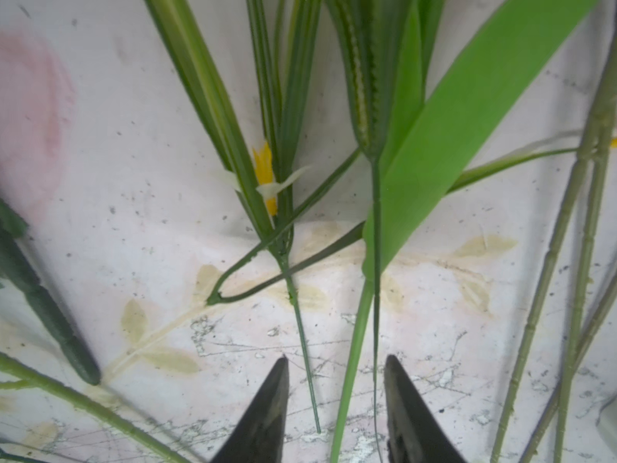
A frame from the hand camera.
Question: How far must I translate sideways so my jaws align with the pink flowers at (605,100)? (Unit: millimetres) Number only. Use signs: + is right.
Answer: 98

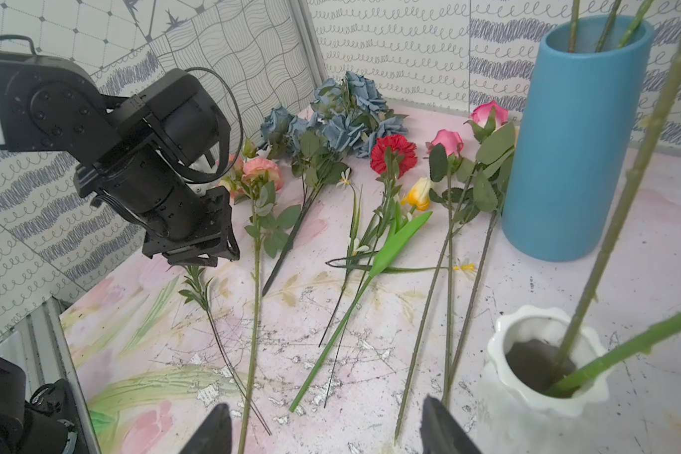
Question: How far must I translate sideways so my jaws align with the small white vase at (537,400)? (Unit: millimetres) Number only. Use signs: + is right.
Answer: 96

